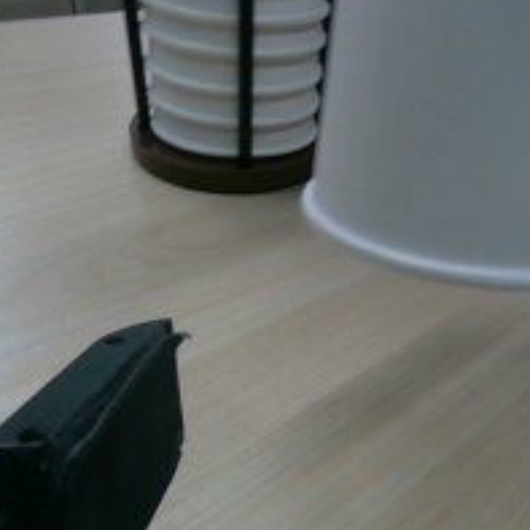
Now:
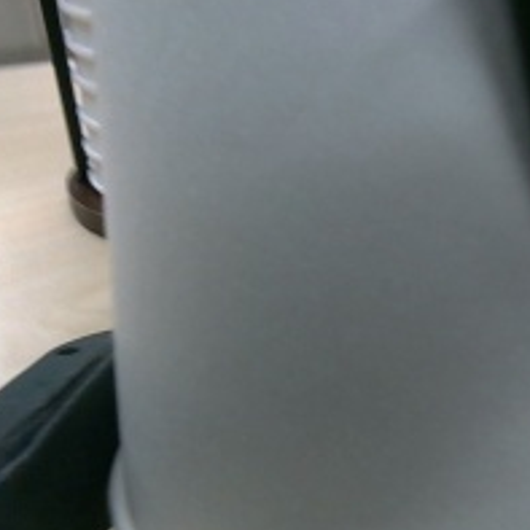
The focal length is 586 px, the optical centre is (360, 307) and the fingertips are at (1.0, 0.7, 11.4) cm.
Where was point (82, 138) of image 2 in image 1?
[145, 87]
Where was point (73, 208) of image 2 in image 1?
[136, 154]
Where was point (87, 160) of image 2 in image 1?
[149, 108]
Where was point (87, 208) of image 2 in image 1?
[149, 153]
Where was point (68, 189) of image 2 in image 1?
[131, 135]
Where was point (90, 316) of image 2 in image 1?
[164, 250]
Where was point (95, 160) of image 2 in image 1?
[160, 106]
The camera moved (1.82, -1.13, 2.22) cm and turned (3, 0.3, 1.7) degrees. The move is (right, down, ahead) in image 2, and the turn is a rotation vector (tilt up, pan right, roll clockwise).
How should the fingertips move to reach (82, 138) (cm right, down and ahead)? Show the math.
In image 1: (145, 87)
Lens distortion: small
Without the rotation = (145, 87) rotated by (-3, -0.3, -1.7) degrees = (139, 127)
Parallax in x = 139 − 82 = 57 px
Pixels from centre = 139 − 360 = -221 px
Depth = (focal length × move right − pixels from centre × move ahead) ÷ parallax = (586 × 1.82 − (-221) × 2.22) ÷ 57 = (1066.52 − (-490.62)) ÷ 57 = 1557.14 ÷ 57 = 27.3 cm
Right of the camera = (x − centre x) × depth ÷ focal length = (82 − 360) × 27.3 ÷ 586 = -13.0 cm
Down from the camera = (y − centre y) × depth ÷ focal length = (138 − 307) × 27.3 ÷ 586 = -7.9 cm
Offset = (right, down, depth) − fingertips = (-13.0, -7.9, 27.3) − (1.0, 0.7, 11.4) = (-14.0, -8.6, 15.9) cm
Between the fingers? no
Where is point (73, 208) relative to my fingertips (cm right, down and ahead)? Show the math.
In image 1: (136, 154)
Lens distortion: small
Without the rotation = (136, 154) rotated by (-3, -0.3, -1.7) degrees = (131, 193)
Parallax in x = 131 − 73 = 58 px
Pixels from centre = 131 − 360 = -229 px
Depth = (focal length × move right − pixels from centre × move ahead) ÷ parallax = (586 × 1.82 − (-229) × 2.22) ÷ 58 = (1066.52 − (-508.38)) ÷ 58 = 1574.9 ÷ 58 = 27.2 cm
Right of the camera = (x − centre x) × depth ÷ focal length = (73 − 360) × 27.2 ÷ 586 = -13.3 cm
Down from the camera = (y − centre y) × depth ÷ focal length = (208 − 307) × 27.2 ÷ 586 = -4.6 cm
Offset = (right, down, depth) − fingertips = (-13.3, -4.6, 27.2) − (1.0, 0.7, 11.4) = (-14.3, -5.3, 15.8) cm
Between the fingers? no
